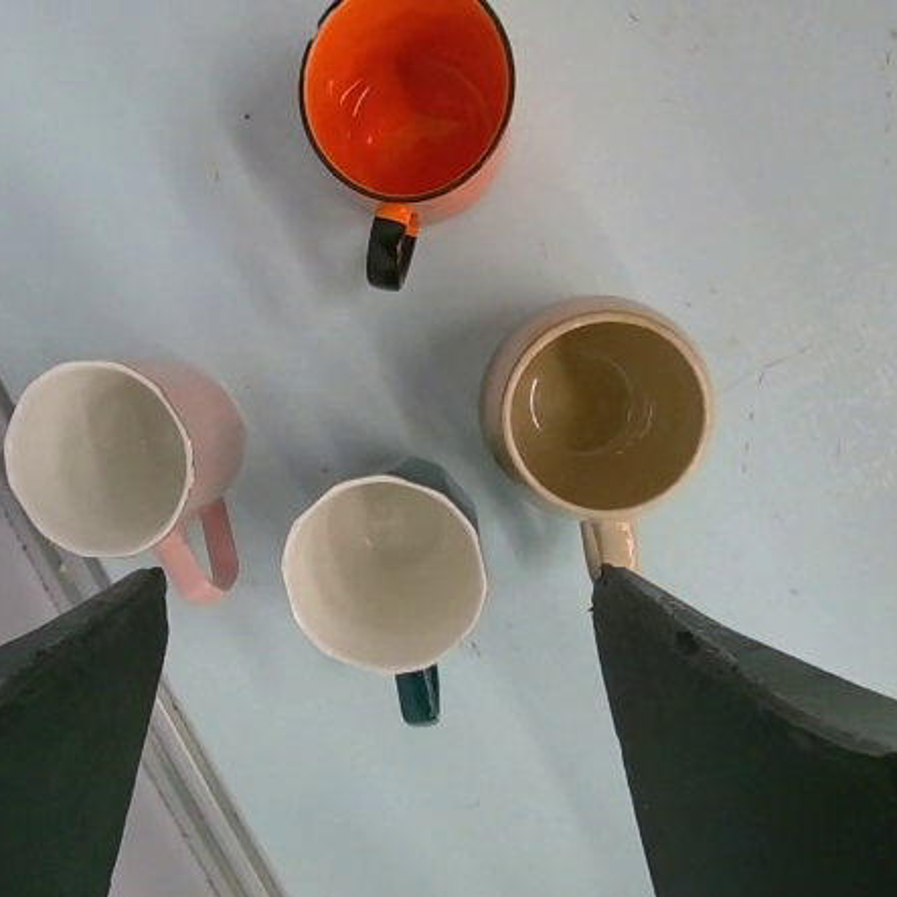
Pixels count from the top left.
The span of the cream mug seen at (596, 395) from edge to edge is 0.09 metres.
